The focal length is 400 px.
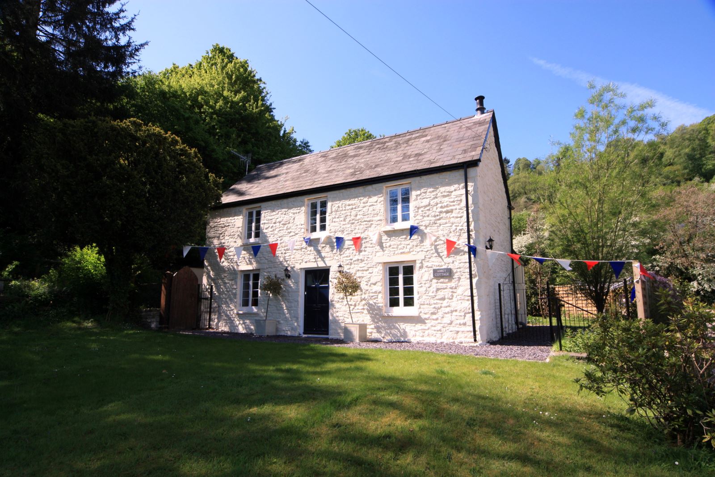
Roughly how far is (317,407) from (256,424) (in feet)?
2.49

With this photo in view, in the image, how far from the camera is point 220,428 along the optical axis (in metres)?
4.21

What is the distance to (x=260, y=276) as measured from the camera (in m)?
14.6

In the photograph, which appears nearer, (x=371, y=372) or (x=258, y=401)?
(x=258, y=401)

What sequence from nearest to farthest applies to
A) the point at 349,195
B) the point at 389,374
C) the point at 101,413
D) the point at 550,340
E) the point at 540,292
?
the point at 101,413 < the point at 389,374 < the point at 550,340 < the point at 349,195 < the point at 540,292

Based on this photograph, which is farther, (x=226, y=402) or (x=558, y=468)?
(x=226, y=402)

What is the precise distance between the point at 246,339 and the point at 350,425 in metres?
8.48

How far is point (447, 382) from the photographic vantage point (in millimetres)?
5859

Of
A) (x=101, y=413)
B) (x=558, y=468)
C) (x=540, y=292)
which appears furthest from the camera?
(x=540, y=292)

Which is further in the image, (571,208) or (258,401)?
(571,208)

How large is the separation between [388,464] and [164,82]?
2954cm

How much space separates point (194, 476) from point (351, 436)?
1.46 metres

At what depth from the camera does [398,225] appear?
475 inches

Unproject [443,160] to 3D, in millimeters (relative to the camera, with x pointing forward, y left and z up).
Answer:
(11852, -2534, 2316)

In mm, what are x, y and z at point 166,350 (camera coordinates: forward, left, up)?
(8898, 4257, -2494)

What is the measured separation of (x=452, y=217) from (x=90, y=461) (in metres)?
9.69

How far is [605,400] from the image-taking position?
5.15m

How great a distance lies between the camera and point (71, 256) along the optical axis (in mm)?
14453

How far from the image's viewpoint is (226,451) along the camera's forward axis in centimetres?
369

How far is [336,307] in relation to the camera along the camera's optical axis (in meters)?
12.9

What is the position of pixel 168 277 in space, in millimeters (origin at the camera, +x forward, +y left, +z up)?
(14359, 6790, -1395)

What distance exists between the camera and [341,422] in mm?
4336

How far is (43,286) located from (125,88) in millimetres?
7310
